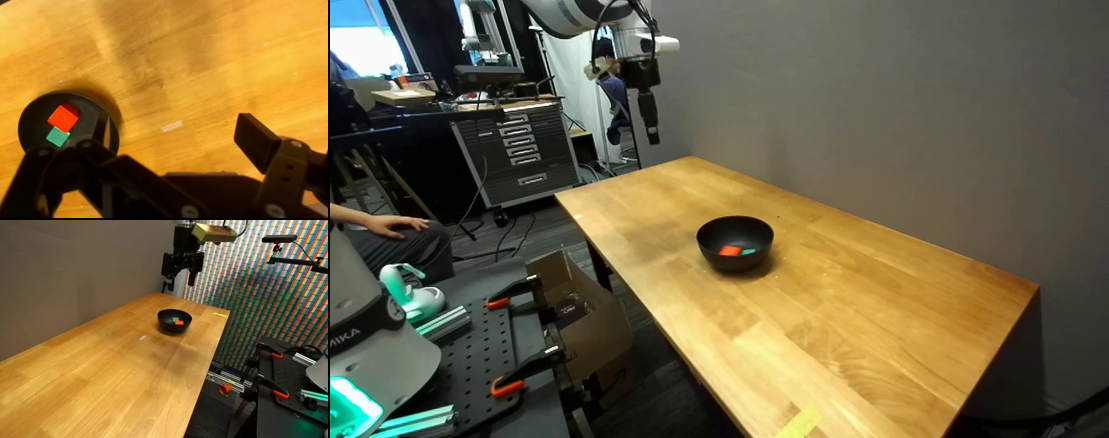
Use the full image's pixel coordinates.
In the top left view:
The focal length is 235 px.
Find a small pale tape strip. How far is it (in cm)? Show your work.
Location: (171, 126)
Endpoints: (161, 130), (182, 123)
Size in pixels = sqrt((182 - 161)^2 + (130 - 123)^2) = 22 px
Real size: about 4.3 cm
Depth = focal length * real size / size in pixels = 235 * 4.3 / 22 = 45.9 cm
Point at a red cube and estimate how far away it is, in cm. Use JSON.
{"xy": [63, 118], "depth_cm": 43.5}
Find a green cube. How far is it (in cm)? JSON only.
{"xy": [57, 137], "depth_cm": 45.4}
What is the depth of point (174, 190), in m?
0.076
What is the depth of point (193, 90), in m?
0.424
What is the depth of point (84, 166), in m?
0.110
